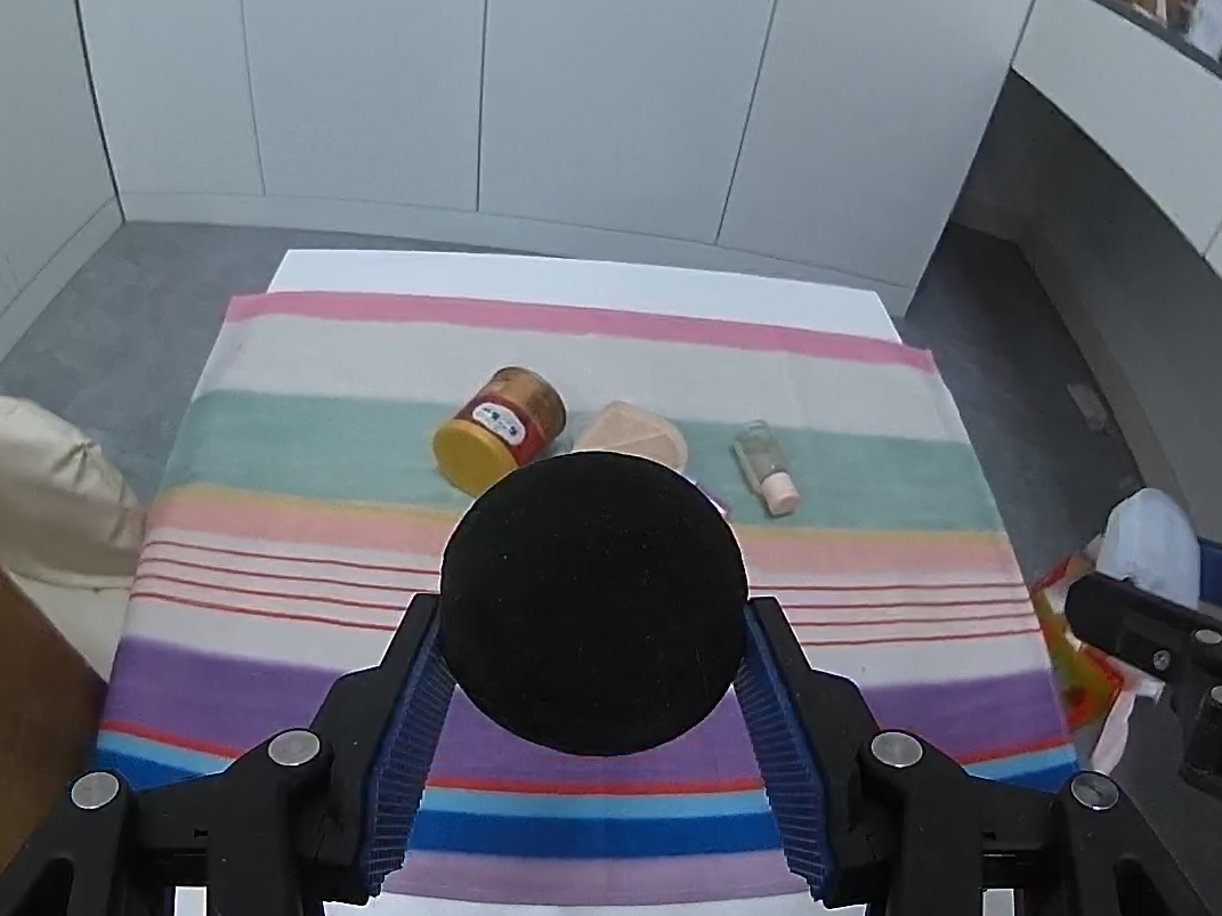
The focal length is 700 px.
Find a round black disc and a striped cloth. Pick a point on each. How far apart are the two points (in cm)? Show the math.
Round black disc: pixel (591, 580), depth ≈ 10.8 cm
Striped cloth: pixel (299, 518), depth ≈ 38.9 cm
Offset in the image plane ≈ 17.4 cm
Depth offset = 38.9 - 10.8 = 28.1 cm
Distance = √(offset in the image plane² + depth offset²) = √(17.4² + 28.1²) = 33.1 cm
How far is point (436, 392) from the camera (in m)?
0.469
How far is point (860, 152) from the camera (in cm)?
112.8
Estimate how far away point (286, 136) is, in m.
1.199
